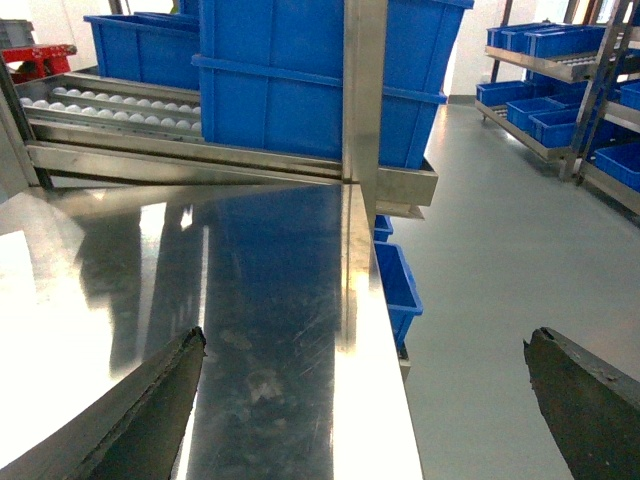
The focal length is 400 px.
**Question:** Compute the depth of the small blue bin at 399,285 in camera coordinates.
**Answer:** Approx. 123.1 cm.

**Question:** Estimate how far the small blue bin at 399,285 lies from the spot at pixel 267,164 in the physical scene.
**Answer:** Approx. 63.0 cm.

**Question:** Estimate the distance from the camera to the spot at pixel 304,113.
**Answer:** Approx. 77.8 cm.

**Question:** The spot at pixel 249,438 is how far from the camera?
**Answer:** Approx. 30.4 cm.

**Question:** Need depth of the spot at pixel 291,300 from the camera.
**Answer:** Approx. 45.1 cm.

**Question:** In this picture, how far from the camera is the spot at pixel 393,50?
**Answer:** Approx. 71.6 cm.

